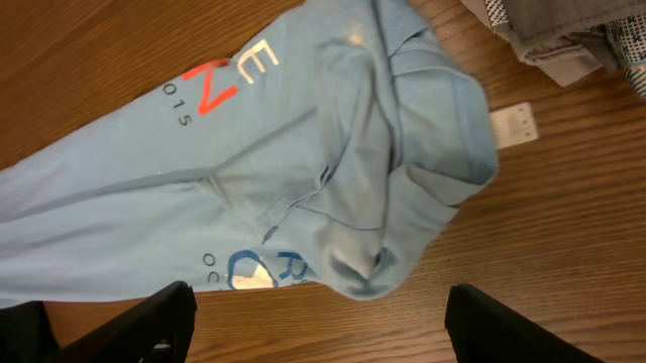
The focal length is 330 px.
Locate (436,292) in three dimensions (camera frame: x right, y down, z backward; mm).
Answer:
(94, 92, -265)

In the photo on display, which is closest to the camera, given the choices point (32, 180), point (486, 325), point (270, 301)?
point (486, 325)

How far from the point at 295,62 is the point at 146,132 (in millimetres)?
185

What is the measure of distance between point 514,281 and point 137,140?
1.237 feet

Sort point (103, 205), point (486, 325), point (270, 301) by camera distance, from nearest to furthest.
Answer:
point (486, 325) < point (270, 301) < point (103, 205)

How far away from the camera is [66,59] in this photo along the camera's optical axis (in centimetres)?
37.1

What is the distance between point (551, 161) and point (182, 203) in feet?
1.061

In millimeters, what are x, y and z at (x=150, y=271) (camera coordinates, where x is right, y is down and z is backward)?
(-195, 106, -375)

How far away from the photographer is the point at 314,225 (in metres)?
0.270

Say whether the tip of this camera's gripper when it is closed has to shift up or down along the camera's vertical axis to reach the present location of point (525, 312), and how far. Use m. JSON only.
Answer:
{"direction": "down", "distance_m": 0.064}

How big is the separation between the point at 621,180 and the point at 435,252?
127 mm

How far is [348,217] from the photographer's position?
25.2 cm

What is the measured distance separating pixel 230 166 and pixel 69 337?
395 millimetres

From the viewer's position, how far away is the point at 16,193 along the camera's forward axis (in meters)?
0.448

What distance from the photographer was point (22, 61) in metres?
0.396

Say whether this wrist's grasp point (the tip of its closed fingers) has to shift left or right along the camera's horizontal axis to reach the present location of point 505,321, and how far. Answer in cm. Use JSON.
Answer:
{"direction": "right", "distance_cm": 3.9}

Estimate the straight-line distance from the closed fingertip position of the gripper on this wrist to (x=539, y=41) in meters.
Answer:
0.127

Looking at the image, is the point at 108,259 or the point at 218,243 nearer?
the point at 218,243

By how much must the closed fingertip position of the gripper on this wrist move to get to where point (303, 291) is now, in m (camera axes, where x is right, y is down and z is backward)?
(-0.016, 0.071, -0.215)

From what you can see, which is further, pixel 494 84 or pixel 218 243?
pixel 218 243

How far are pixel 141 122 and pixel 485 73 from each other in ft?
1.067

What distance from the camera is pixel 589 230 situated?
8.63 inches

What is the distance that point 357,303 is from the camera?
291mm

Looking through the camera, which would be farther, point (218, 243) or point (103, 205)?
point (103, 205)

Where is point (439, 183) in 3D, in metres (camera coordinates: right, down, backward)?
(0.083, 0.002, -0.227)

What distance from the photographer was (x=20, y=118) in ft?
1.369

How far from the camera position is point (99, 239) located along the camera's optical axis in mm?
396
